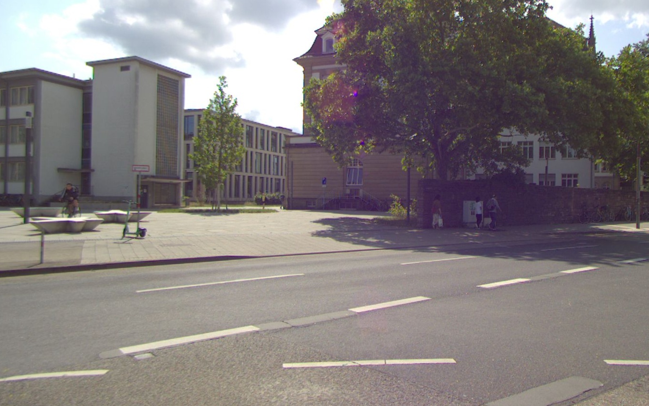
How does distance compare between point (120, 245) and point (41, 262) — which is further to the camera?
point (120, 245)

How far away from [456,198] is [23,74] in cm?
3951

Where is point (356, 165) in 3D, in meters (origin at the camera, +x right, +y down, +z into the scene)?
(3.03, -3.37, 43.94)

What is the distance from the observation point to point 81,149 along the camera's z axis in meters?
46.7

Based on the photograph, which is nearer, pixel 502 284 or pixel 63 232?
pixel 502 284

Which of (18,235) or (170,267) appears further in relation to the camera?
(18,235)

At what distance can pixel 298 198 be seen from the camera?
46.0 m

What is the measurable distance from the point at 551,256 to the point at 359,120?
1479 cm

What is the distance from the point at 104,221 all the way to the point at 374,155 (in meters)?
26.0

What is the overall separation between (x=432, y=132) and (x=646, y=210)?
21.2 meters

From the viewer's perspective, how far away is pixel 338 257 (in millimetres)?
12124

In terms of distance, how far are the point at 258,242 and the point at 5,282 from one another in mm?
7185

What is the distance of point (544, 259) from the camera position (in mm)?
11076

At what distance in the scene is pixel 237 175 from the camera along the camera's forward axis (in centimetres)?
7500

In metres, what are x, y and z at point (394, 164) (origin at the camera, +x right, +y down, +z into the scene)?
(6.26, -3.25, 41.62)

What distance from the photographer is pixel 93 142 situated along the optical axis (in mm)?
45666

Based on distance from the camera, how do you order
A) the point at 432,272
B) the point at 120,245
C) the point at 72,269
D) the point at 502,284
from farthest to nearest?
the point at 120,245
the point at 72,269
the point at 432,272
the point at 502,284

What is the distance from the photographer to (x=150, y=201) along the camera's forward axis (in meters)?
45.9

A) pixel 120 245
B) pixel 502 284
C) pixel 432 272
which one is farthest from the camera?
pixel 120 245

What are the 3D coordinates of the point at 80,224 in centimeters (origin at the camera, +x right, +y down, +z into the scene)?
(-869, 72, 1796)

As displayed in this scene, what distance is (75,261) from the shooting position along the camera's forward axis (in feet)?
36.3

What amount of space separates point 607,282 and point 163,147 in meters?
44.9

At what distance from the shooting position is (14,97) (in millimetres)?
45403
